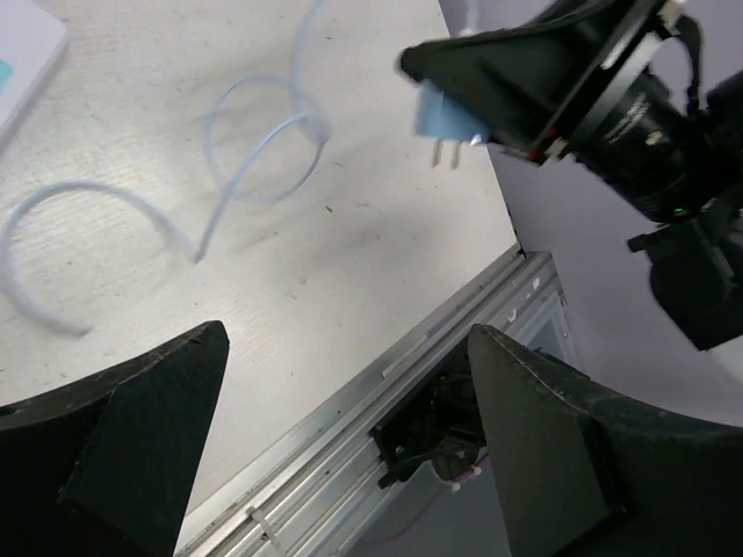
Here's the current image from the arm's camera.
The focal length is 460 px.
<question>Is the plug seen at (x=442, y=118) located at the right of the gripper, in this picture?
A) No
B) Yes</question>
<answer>B)</answer>
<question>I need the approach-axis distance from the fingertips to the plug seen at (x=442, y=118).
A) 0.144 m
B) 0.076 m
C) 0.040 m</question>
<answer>A)</answer>
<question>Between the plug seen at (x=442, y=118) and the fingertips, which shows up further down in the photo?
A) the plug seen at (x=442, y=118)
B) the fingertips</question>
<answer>B)</answer>
